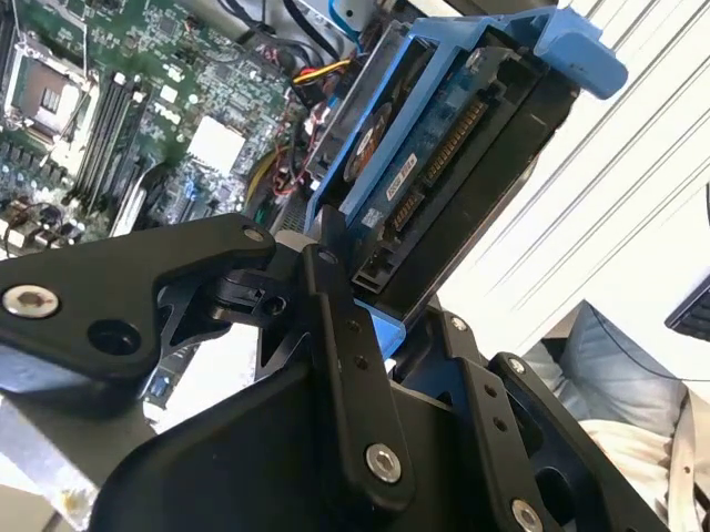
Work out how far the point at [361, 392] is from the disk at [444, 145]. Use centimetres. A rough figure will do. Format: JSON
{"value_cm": 7}

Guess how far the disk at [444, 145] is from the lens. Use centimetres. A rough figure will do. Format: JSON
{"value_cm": 11}

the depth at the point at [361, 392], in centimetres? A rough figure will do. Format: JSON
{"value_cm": 7}

